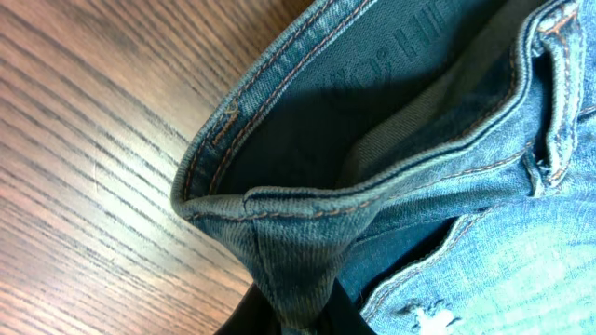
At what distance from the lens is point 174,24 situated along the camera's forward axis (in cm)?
9.8

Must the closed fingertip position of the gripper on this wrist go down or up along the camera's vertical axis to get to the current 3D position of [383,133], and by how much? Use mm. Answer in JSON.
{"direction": "up", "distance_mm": 46}

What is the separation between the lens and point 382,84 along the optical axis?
10.9cm

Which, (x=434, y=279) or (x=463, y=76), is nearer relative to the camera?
(x=463, y=76)

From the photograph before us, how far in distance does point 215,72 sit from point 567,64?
0.13m

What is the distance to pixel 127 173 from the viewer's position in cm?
11.6

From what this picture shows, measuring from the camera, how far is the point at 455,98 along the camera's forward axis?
0.366ft

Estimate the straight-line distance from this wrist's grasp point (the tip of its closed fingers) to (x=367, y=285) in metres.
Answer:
0.06

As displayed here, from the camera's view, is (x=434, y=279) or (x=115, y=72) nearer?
(x=115, y=72)

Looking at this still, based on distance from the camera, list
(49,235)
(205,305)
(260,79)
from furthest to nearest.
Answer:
(205,305) > (49,235) > (260,79)

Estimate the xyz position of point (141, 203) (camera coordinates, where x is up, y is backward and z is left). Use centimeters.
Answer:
(-1.4, -12.1, 6.4)

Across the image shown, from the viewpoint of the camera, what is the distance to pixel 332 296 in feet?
0.23

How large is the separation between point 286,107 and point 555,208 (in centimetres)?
13.8

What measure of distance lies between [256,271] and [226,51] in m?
0.07

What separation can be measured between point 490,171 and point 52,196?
17.5 centimetres

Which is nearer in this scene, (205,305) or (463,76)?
(463,76)

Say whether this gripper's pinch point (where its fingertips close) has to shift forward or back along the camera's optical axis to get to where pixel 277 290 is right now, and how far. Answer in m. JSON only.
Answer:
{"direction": "back", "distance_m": 0.024}

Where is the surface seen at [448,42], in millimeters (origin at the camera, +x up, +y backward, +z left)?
(45, -107, -53)

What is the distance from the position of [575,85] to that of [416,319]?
130 millimetres

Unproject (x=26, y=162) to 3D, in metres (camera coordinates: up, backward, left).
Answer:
(0.002, -0.110, 0.100)

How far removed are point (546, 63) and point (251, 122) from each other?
10.9 cm

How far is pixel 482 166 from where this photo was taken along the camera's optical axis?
0.397 feet

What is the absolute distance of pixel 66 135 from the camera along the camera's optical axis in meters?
0.11

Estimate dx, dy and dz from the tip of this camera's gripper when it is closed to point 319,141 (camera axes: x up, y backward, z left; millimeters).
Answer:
(44, -18, -9)

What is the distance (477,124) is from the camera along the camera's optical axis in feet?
0.36

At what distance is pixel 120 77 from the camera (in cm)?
10.2

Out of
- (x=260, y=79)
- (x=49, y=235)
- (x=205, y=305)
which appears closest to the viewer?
(x=260, y=79)
